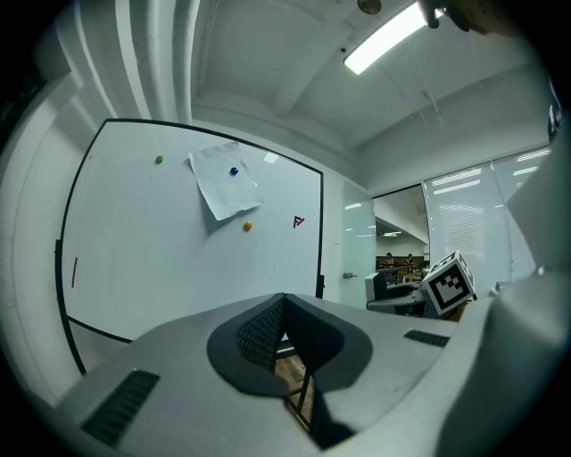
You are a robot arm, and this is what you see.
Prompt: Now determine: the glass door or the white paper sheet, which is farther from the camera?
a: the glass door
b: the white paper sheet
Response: a: the glass door

